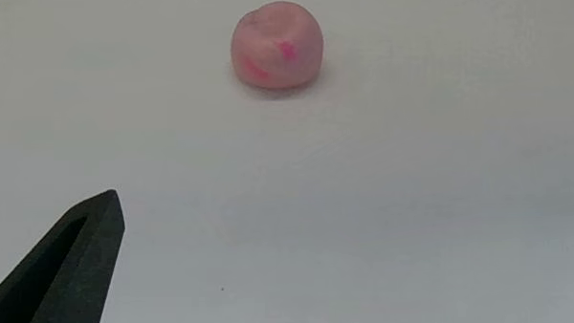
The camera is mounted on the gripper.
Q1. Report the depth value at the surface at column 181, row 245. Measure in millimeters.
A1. 311 mm

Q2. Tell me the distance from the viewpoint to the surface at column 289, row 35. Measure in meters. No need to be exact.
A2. 0.40 m

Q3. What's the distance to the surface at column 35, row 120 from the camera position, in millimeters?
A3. 398 mm

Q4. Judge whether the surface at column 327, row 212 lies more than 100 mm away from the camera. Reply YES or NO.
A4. YES

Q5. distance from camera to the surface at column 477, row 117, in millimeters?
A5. 390 mm

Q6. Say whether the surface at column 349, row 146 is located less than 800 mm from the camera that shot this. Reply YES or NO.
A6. YES

